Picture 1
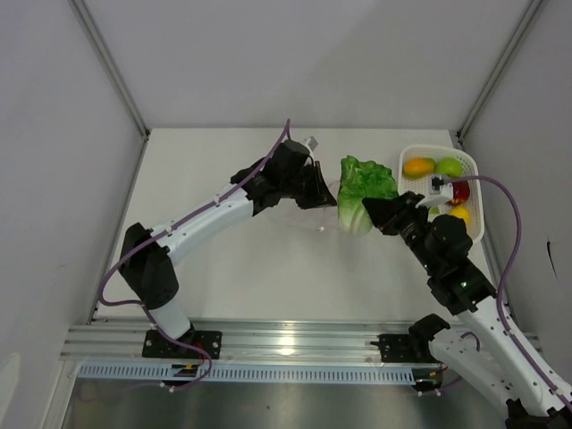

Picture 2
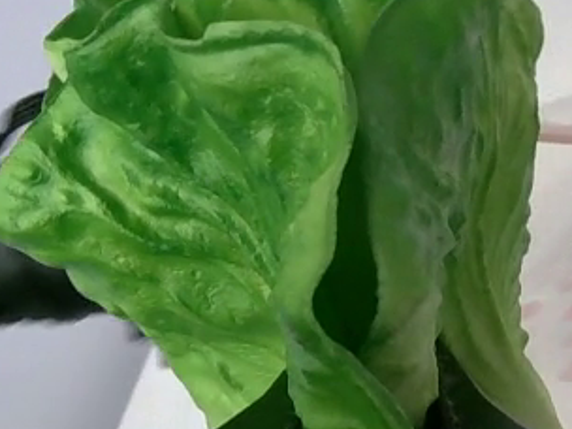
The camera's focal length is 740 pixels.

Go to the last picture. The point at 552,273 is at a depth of 0.50 m.
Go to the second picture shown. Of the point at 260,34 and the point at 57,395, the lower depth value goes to the point at 260,34.
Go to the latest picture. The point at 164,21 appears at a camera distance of 0.13 m.
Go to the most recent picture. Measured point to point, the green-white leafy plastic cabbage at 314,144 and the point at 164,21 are 0.04 m apart.
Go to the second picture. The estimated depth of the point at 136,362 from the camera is 0.93 m.
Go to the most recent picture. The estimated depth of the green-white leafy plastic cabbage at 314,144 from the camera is 0.11 m.
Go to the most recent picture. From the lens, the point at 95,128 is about 0.14 m away.
